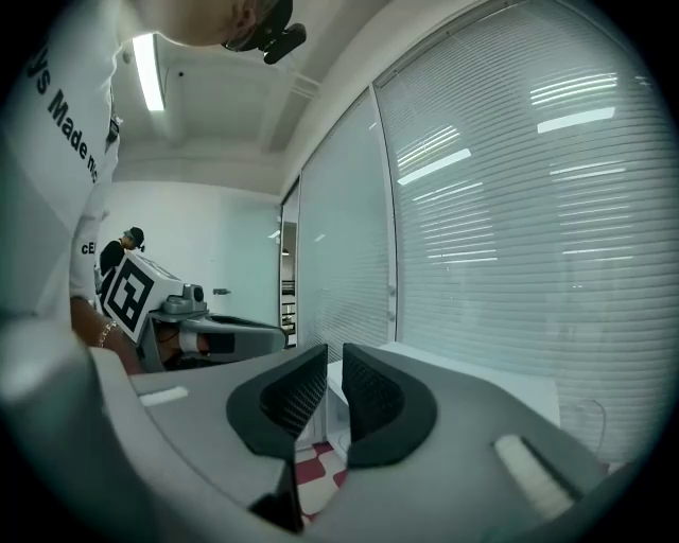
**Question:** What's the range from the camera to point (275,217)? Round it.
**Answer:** Somewhere near 2.59 m.

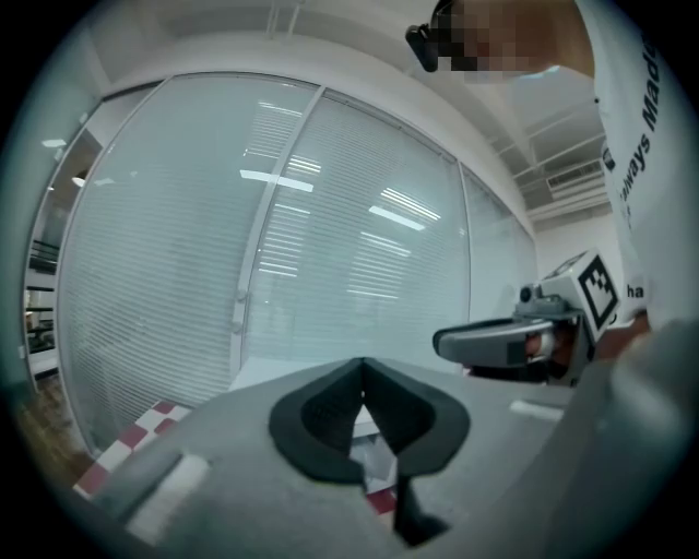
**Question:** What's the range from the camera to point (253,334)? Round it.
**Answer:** Somewhere near 0.47 m.

